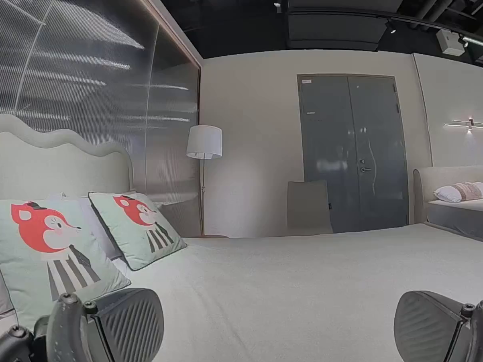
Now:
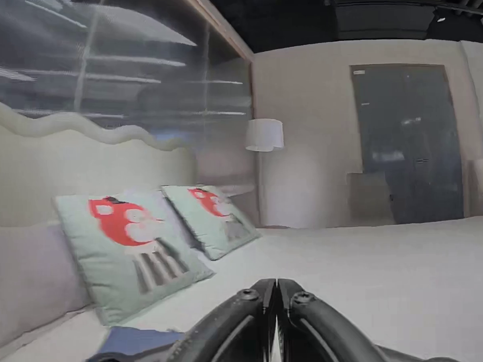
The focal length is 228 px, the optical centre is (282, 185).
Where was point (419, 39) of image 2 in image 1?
[370, 50]
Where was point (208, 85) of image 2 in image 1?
[151, 89]
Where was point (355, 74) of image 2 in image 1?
[303, 83]
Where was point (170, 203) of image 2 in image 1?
[96, 210]
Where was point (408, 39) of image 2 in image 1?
[359, 50]
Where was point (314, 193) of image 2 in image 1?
[257, 202]
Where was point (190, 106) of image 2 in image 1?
[129, 110]
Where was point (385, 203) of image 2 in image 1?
[324, 211]
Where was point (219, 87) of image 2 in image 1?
[163, 92]
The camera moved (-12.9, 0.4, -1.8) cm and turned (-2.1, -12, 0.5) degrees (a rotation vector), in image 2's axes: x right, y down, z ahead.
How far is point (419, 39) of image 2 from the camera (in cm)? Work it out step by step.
In image 1: (370, 50)
Lens distortion: too large to triangulate
Depth ≈ 249.2 cm
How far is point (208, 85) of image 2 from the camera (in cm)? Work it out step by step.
In image 1: (151, 89)
Lens distortion: too large to triangulate
Depth ≈ 197.8 cm
